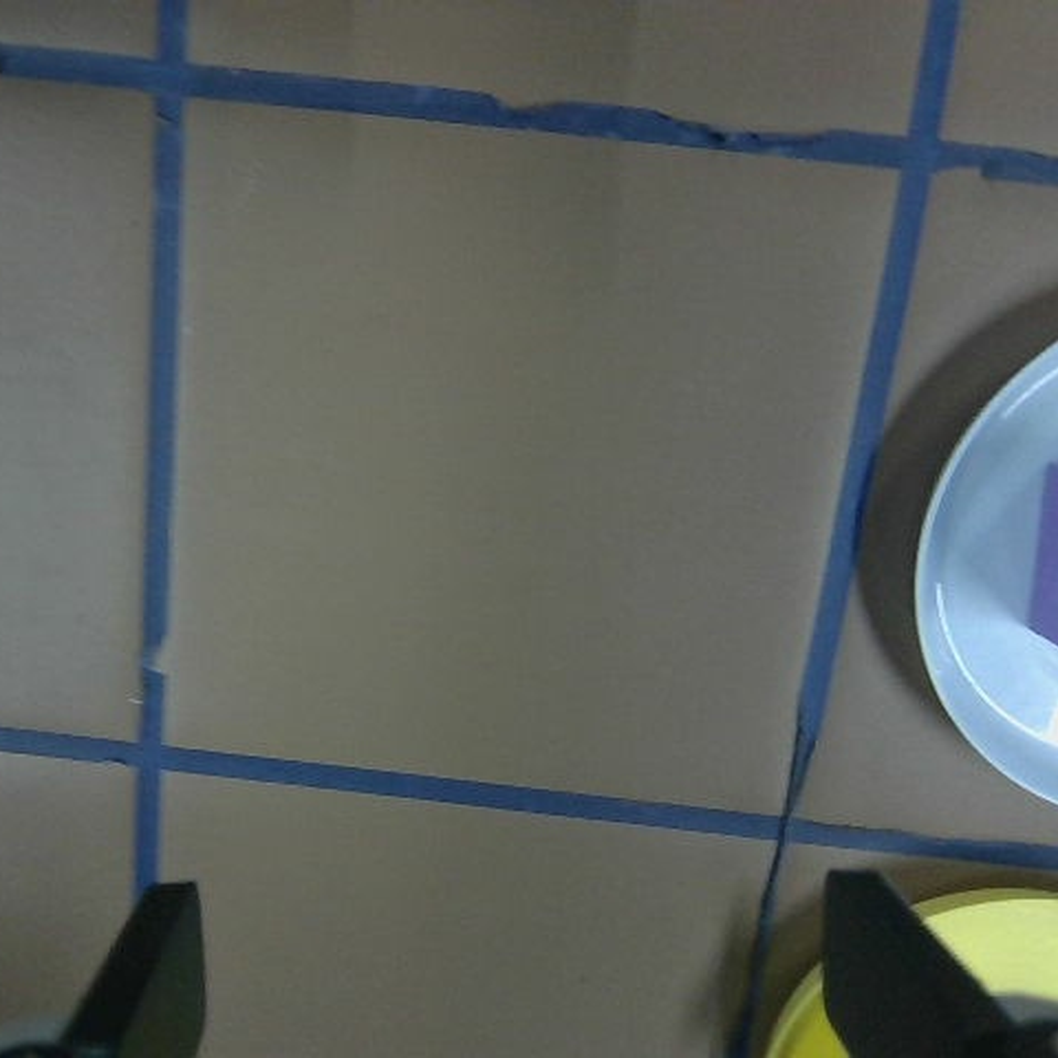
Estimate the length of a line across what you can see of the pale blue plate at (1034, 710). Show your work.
True size ≈ 15.4 cm
Opposite edges: (1022, 371), (1022, 783)
Size in pixels = 783 - 371 = 412 px
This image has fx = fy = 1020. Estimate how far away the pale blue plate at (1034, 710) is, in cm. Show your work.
Depth = focal length × true size / size in pixels = 1020 × 15.4 / 412 = 38.1 cm
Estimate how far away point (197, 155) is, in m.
0.35
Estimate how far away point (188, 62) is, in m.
0.34
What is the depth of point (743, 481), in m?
0.37
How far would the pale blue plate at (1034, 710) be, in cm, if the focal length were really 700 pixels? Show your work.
Depth = focal length × true size / size in pixels = 700 × 15.4 / 412 = 26.2 cm
